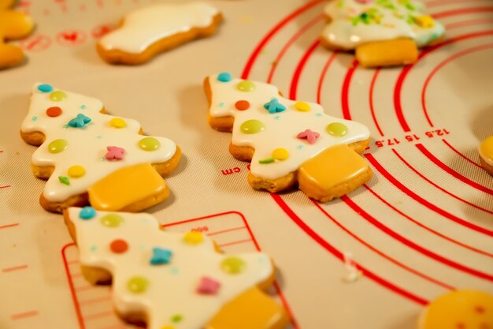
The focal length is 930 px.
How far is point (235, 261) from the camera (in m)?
0.385
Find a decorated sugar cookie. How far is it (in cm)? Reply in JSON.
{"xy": [288, 139], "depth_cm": 43.8}
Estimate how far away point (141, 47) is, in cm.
51.0
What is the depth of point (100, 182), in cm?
42.0
